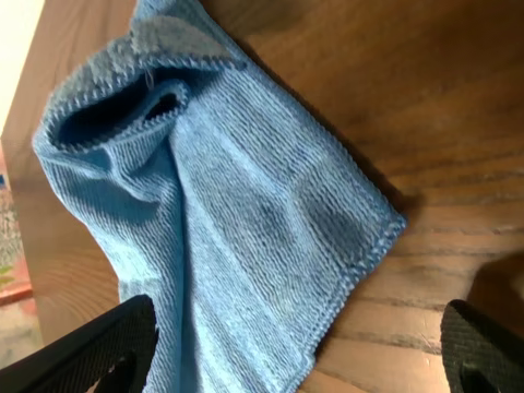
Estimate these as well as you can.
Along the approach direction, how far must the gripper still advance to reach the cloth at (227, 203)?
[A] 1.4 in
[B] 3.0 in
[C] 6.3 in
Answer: [B]
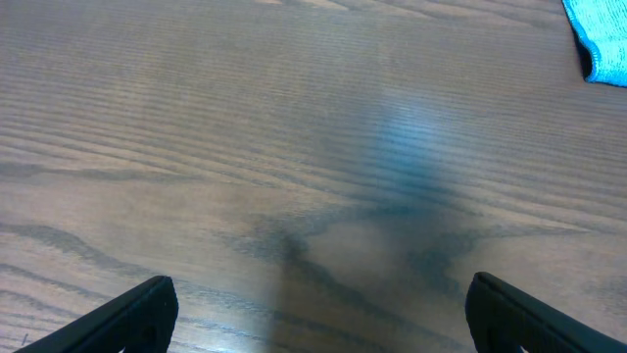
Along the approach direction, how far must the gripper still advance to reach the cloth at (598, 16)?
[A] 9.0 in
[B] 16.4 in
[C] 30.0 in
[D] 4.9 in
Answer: [A]
